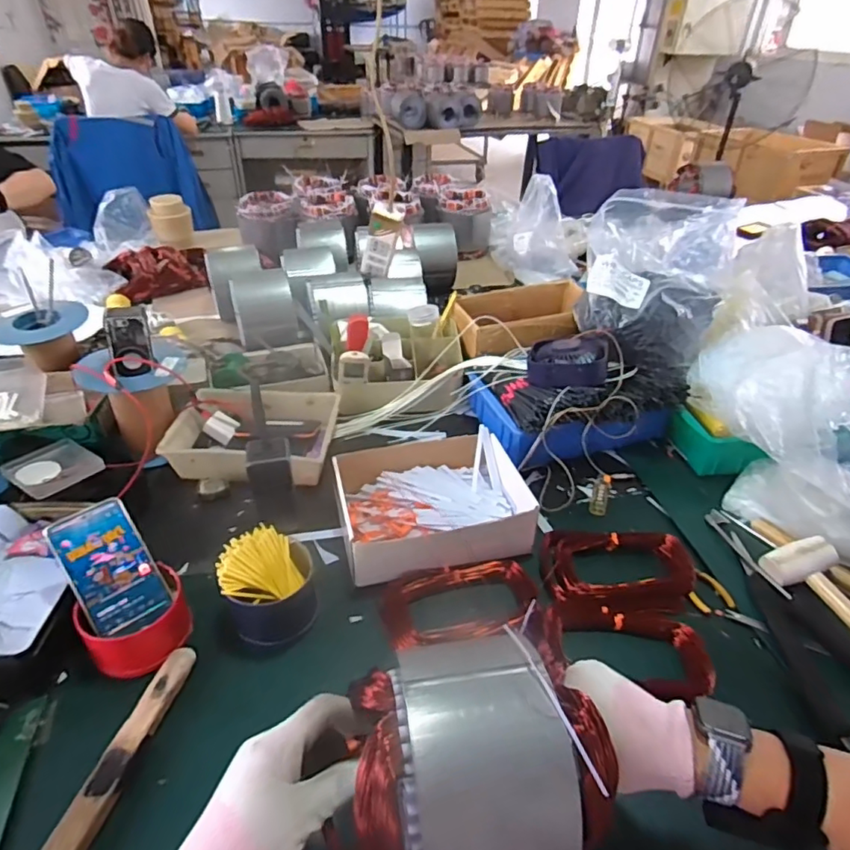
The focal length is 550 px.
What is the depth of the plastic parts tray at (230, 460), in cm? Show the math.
Edges: (159, 442), (329, 445)
Real span across the view ≈ 27.0 cm
Apparent span = √((329 - 159)² + (445 - 442)²) = 170 px
Depth = focal length × real span / apparent span = 550 × 27.0 / 170 = 87.4 cm
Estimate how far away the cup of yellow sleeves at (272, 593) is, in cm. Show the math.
Edges: (264, 524), (264, 648)
Real span across the view ≈ 14.0 cm
Apparent span = 648 - 524 = 124 px
Depth = focal length × real span / apparent span = 550 × 14.0 / 124 = 62.1 cm
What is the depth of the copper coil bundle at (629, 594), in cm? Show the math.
Edges: (539, 569), (695, 572)
Real span across the view ≈ 19.6 cm
Apparent span = √((695 - 539)² + (572 - 569)²) = 156 px
Depth = focal length × real span / apparent span = 550 × 19.6 / 156 = 69.1 cm
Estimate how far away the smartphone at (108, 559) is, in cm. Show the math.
Edges: (79, 512), (140, 629)
Real span across the view ≈ 14.2 cm
Apparent span = √((140 - 79)² + (629 - 512)²) = 132 px
Depth = focal length × real span / apparent span = 550 × 14.2 / 132 = 59.2 cm
